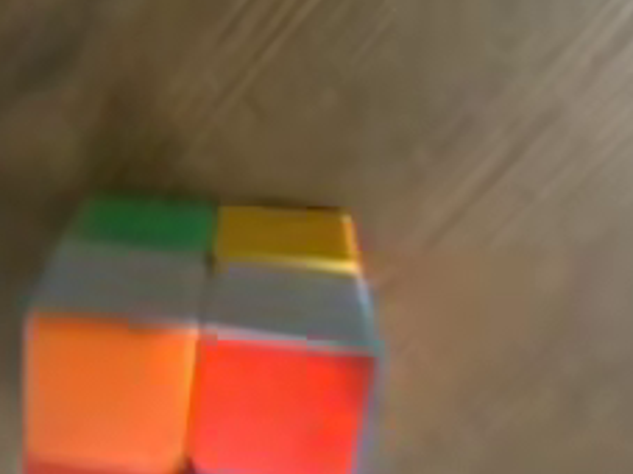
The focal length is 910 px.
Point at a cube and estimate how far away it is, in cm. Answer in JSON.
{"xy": [202, 338], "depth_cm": 12.3}
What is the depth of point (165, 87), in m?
0.162
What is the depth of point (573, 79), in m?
0.155
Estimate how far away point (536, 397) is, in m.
0.179
